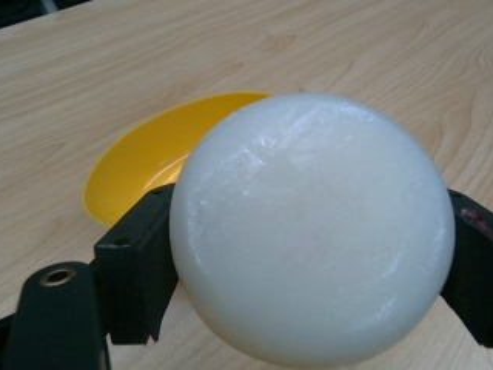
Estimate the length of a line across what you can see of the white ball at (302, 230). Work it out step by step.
Physical span: about 6.3 cm
Opposite edges: (170, 230), (453, 230)
Apparent span = 453 - 170 = 283 px
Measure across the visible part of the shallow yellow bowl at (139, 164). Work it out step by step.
Physical span: about 10.7 cm
Opposite edges: (83, 204), (242, 92)
Apparent span = sqrt((242 - 83)^2 + (204 - 92)^2) = 194 px
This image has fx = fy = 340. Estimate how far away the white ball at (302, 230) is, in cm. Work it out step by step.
Depth = focal length * physical span / apparent span = 340 * 6.3 / 283 = 7.6 cm
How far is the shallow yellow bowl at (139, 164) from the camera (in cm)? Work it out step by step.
Depth = focal length * physical span / apparent span = 340 * 10.7 / 194 = 18.8 cm
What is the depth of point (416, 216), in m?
0.07
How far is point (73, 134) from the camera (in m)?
0.25
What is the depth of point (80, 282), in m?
0.06
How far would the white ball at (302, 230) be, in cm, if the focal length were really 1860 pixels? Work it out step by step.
Depth = focal length * physical span / apparent span = 1860 * 6.3 / 283 = 41.4 cm
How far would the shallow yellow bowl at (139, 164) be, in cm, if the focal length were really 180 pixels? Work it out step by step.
Depth = focal length * physical span / apparent span = 180 * 10.7 / 194 = 9.9 cm
